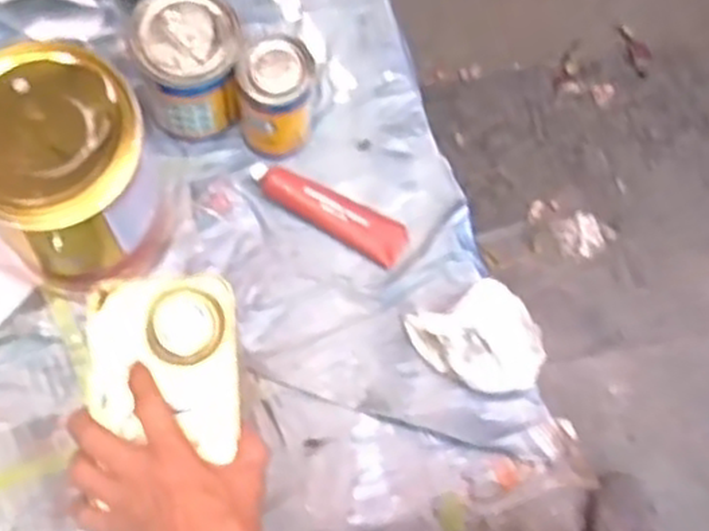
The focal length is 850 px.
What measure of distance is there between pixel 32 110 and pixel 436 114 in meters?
1.017

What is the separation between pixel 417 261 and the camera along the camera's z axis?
86.6 centimetres

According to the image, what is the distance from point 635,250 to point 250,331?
0.895 m

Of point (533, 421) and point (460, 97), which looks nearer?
point (533, 421)

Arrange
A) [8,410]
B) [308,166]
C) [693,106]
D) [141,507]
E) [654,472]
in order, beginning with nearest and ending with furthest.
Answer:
[141,507], [8,410], [308,166], [654,472], [693,106]

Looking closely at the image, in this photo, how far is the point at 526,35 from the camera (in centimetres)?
169.2

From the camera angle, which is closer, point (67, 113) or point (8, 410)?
point (67, 113)

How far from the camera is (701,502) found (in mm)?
1372

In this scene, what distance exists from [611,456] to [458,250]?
67.9cm

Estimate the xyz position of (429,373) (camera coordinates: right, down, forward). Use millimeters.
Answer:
(73, 106, 839)

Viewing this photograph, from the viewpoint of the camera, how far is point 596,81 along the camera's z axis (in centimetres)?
159.1

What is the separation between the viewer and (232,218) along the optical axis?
869 mm

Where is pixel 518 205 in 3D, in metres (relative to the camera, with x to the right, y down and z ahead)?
(0.288, -0.106, 1.529)

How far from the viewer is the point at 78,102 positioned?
0.682 m

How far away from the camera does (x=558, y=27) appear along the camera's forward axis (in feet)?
5.357

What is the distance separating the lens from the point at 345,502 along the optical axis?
812 millimetres

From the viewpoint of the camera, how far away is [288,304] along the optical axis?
83.8 centimetres

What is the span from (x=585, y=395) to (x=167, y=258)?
0.884 meters

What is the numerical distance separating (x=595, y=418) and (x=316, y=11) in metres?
0.859

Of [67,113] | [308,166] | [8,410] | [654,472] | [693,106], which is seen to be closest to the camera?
[67,113]

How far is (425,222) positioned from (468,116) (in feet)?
2.386

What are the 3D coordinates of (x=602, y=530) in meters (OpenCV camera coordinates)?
(0.383, 0.412, 1.337)

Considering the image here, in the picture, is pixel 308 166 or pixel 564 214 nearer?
pixel 308 166
